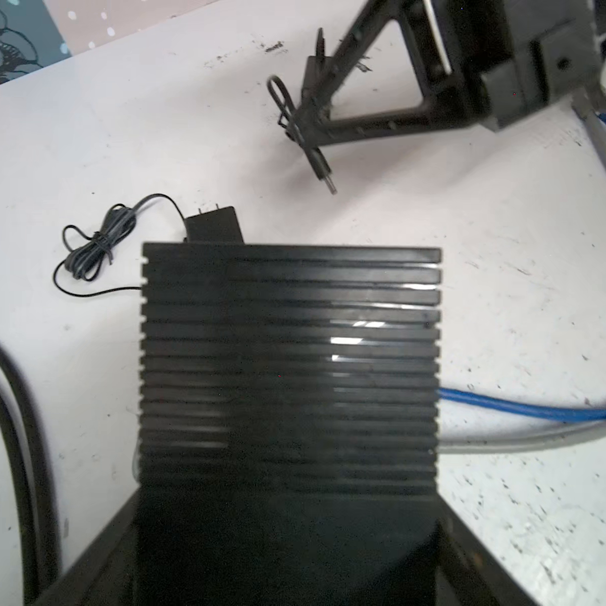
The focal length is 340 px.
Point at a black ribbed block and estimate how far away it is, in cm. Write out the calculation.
Position in the image: (288, 368)
Edges: (140, 422), (436, 428)
Apparent size = √((436 − 140)² + (428 − 422)²) = 296 px
Real size ≈ 6.2 cm
Distance = focal length × real size / apparent size = 340 × 6.2 / 296 = 7.1 cm
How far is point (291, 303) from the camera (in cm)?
7.1
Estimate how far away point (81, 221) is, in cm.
26.4
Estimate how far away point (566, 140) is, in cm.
28.9
